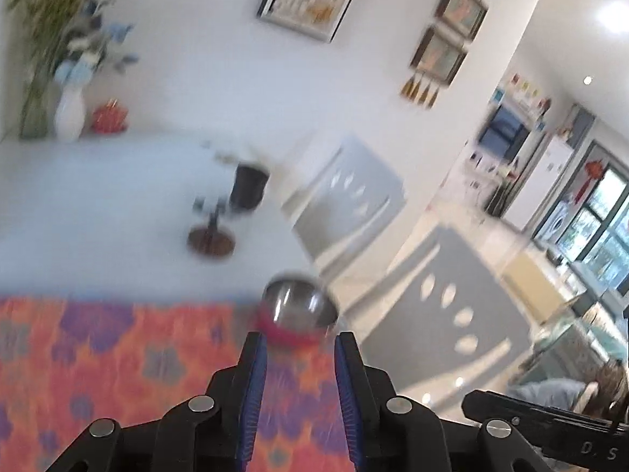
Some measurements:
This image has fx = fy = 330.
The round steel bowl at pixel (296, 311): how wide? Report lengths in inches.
4.7in.
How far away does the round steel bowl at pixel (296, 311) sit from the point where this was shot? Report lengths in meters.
0.514m.
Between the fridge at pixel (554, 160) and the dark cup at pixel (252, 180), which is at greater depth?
The fridge.
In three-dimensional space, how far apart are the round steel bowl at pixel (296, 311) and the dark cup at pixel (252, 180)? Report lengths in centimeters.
32.0cm.
